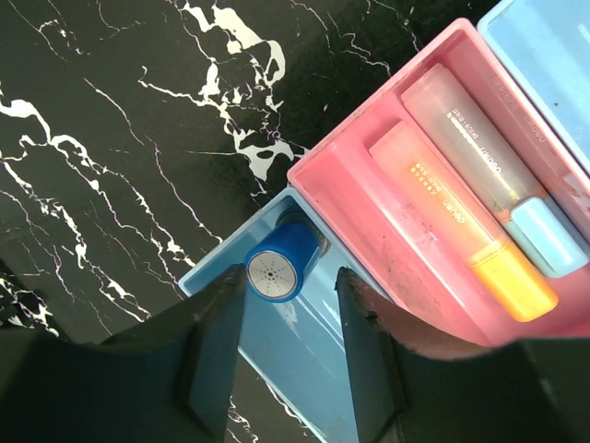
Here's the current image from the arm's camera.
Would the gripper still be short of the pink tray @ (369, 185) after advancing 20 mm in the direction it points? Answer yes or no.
yes
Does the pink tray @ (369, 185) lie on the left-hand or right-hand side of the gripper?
Hmm, right.
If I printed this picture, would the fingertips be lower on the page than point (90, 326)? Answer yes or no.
No.
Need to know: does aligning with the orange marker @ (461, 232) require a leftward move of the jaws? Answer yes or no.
no
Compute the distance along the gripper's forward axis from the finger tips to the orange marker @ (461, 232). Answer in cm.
Something like 2.8 cm.
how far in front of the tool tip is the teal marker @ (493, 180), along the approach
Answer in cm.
Estimated 4.1 cm.
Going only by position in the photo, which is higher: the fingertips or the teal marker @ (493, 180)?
In the photo, the teal marker @ (493, 180) appears higher than the fingertips.
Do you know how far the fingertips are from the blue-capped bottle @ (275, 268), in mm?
I estimate 7 mm.
